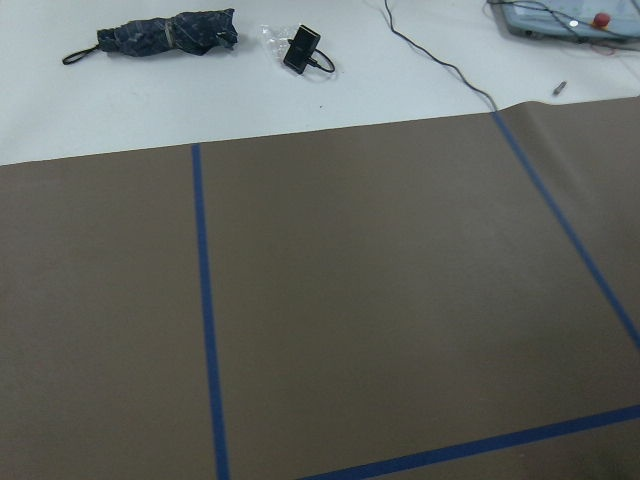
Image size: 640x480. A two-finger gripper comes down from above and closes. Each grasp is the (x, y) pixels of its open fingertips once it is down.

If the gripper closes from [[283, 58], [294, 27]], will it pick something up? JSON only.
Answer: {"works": false, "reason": "slips"}

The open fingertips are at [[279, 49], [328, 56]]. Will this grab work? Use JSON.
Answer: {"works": true}

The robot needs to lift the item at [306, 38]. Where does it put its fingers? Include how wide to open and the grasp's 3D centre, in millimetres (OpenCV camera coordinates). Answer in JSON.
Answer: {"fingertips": [[277, 47], [333, 54]], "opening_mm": 80, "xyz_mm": [-21, -261, 633]}

